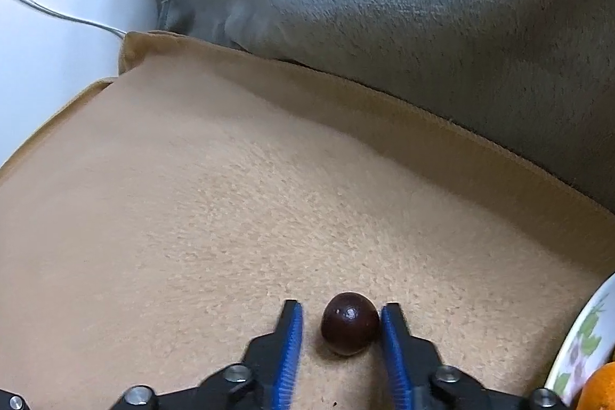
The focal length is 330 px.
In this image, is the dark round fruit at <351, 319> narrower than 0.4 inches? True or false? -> False.
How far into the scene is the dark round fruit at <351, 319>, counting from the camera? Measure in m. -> 0.112 meters.
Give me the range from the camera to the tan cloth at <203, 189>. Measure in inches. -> 6.9 inches.
